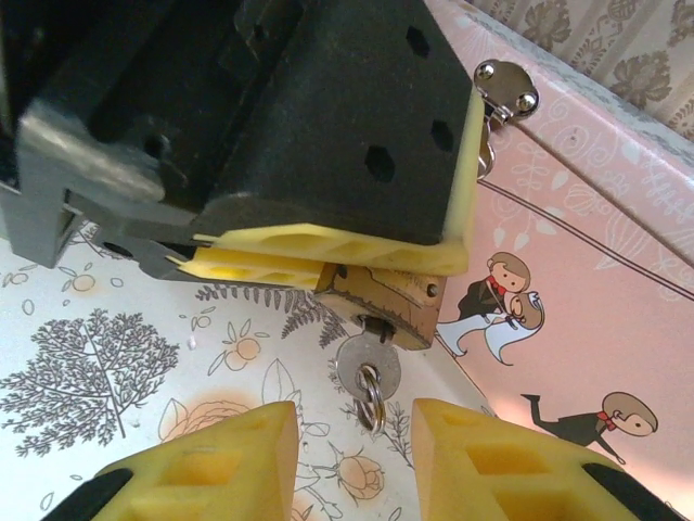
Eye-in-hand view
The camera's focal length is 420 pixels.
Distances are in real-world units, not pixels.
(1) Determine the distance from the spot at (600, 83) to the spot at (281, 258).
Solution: about 0.607 m
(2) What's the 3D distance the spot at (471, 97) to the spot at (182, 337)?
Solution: about 0.160 m
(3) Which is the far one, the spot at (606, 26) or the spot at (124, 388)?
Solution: the spot at (606, 26)
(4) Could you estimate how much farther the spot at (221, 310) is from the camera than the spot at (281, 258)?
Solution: about 0.116 m
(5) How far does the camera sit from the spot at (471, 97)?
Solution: about 0.081 m
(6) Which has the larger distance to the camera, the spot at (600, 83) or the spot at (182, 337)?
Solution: the spot at (600, 83)
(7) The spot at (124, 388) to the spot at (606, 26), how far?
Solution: about 0.629 m
